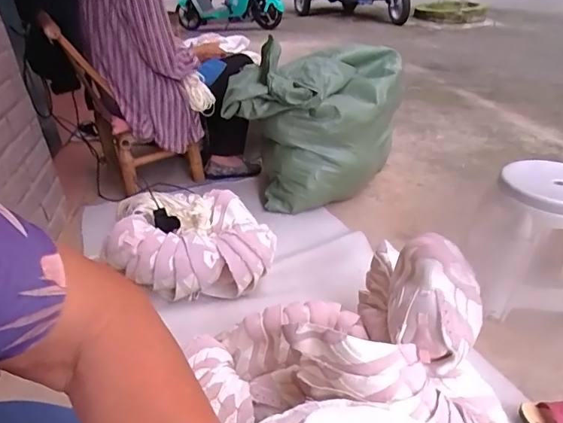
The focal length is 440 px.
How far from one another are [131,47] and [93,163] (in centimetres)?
55.6

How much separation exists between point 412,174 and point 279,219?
0.654m

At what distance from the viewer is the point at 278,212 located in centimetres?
146.6

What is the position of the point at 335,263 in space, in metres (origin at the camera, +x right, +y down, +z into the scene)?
(0.146, 0.141, 1.196)

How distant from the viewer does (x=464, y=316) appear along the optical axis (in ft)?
2.238

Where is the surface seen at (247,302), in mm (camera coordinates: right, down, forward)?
(-85, 227, 1086)

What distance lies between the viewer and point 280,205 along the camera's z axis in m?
1.461

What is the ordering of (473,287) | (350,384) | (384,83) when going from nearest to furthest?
(350,384)
(473,287)
(384,83)

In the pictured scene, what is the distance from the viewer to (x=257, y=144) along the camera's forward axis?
1684 mm

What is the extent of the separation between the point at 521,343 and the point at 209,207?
78.9 cm

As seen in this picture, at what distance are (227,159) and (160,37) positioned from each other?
20.01 inches

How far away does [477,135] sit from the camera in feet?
7.478

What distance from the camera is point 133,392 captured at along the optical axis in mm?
252

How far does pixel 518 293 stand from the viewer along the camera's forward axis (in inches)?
39.40

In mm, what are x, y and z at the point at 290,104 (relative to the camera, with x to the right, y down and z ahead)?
(24, -303, 1271)

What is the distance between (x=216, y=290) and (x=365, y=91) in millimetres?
792

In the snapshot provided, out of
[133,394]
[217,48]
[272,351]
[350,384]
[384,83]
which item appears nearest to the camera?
[133,394]

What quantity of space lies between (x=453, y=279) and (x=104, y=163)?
4.517 ft

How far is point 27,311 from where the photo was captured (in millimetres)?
225

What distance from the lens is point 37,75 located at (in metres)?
1.509

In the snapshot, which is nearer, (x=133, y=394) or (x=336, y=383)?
(x=133, y=394)

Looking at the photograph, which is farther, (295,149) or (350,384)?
(295,149)

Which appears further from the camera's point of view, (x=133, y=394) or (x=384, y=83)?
(x=384, y=83)
